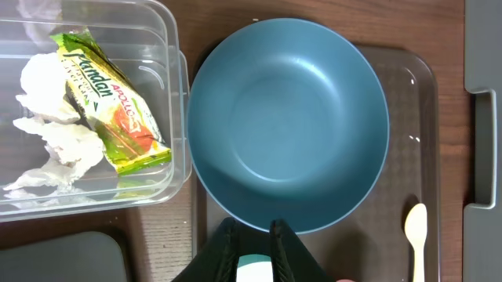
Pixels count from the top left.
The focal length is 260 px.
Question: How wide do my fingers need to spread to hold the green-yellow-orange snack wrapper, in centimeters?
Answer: 5.0 cm

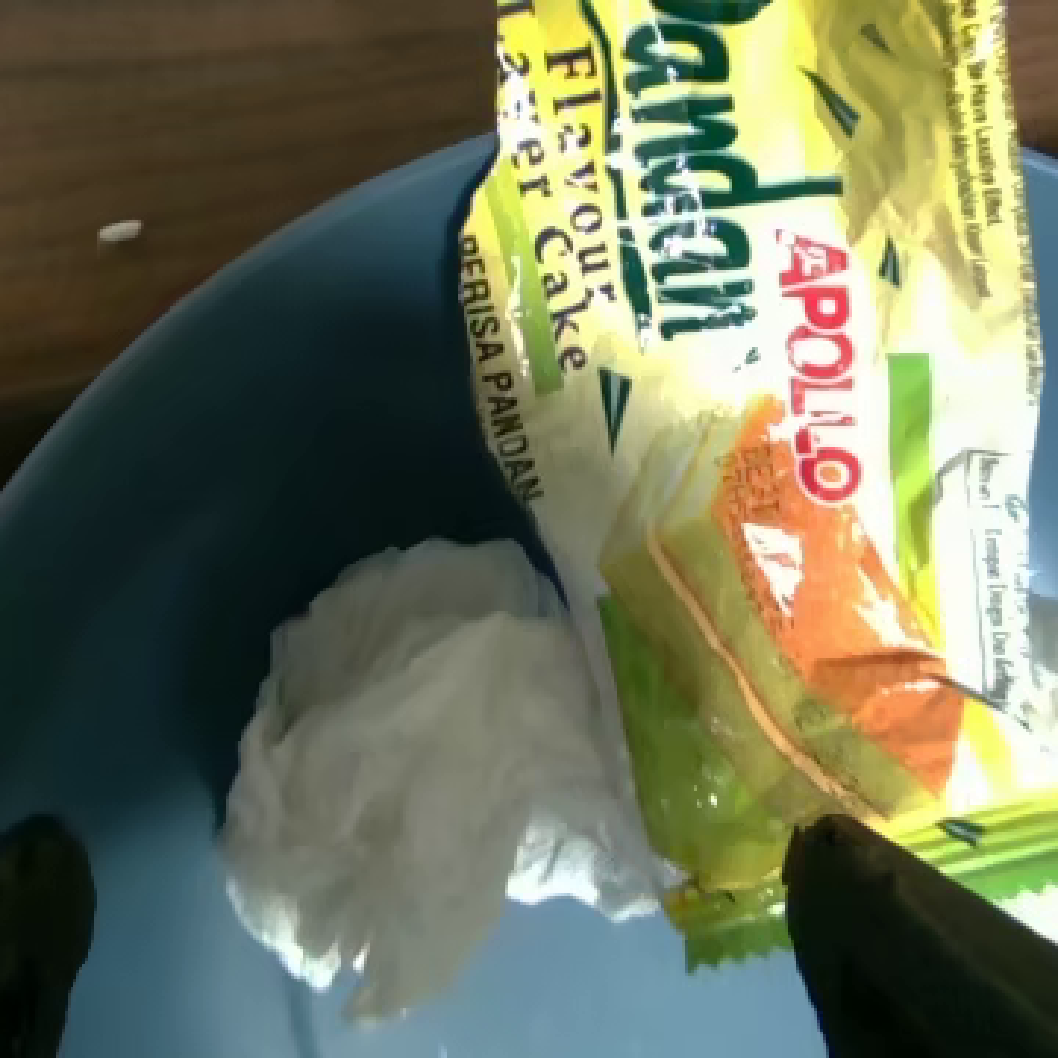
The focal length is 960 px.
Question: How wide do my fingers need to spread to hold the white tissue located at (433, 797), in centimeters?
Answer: 4.5 cm

